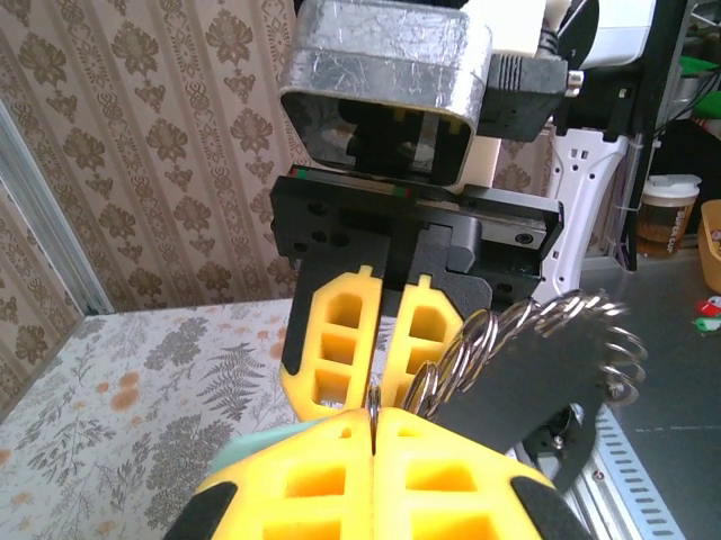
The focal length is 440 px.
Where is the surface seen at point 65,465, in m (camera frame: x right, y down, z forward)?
(-0.385, 0.251, 0.559)

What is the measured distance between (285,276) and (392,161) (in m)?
0.762

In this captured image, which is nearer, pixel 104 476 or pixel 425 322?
pixel 425 322

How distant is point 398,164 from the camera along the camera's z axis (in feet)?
0.397

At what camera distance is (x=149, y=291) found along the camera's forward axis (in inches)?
34.85

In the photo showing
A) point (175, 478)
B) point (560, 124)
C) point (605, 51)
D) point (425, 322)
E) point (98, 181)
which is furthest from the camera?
point (98, 181)

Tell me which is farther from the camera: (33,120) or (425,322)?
(33,120)

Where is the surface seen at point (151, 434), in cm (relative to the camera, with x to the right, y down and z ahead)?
(-28.6, 22.1, 58.5)

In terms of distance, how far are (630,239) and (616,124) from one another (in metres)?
0.439

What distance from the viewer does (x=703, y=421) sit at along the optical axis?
1.709ft

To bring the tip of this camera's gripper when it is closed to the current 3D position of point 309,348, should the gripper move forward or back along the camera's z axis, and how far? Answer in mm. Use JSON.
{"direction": "forward", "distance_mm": 37}

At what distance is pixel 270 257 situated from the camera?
2.746 ft

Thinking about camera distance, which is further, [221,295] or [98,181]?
[221,295]

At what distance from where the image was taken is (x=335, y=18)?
0.088 m

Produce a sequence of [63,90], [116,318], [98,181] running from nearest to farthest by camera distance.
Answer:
[63,90] < [98,181] < [116,318]

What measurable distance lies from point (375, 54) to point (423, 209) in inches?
2.47

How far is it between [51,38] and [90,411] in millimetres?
541

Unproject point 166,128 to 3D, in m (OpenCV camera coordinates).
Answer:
(-0.318, -0.228, 0.701)

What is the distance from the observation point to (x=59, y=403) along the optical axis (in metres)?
0.649

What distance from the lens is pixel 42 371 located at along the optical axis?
2.350 ft

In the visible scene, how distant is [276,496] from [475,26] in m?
0.090

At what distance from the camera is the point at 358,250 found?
0.139 meters

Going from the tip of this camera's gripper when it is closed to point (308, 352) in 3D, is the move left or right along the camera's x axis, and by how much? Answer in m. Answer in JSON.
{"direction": "left", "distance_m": 0.018}

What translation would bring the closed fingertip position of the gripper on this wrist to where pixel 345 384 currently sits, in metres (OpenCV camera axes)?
(-0.007, 0.000, 0.037)

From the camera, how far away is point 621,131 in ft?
1.341

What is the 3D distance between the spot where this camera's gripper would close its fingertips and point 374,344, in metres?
0.046

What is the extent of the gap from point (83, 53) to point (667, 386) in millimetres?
936
